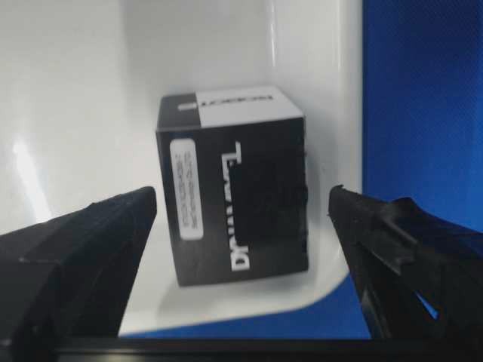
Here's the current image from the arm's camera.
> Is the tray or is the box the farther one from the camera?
the tray
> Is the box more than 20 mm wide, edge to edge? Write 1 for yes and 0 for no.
1
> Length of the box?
approx. 69 mm
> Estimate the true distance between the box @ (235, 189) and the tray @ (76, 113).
approx. 88 mm
